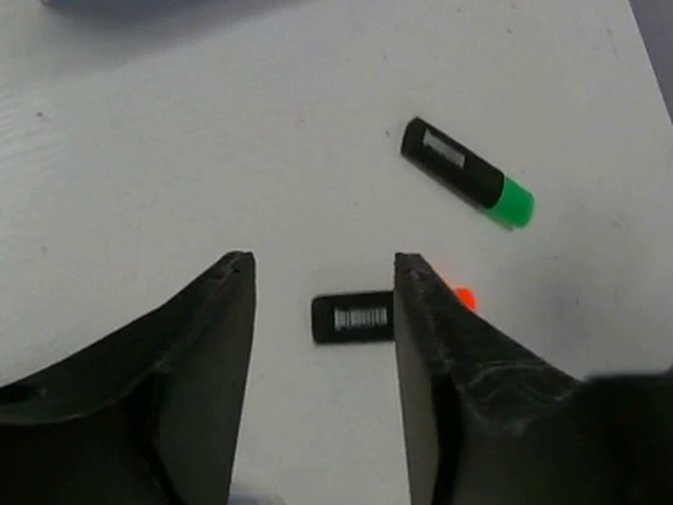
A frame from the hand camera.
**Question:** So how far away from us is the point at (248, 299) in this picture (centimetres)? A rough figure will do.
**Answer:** 15

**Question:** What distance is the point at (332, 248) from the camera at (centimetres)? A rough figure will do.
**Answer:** 36

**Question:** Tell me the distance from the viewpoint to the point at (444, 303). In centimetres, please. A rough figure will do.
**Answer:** 11

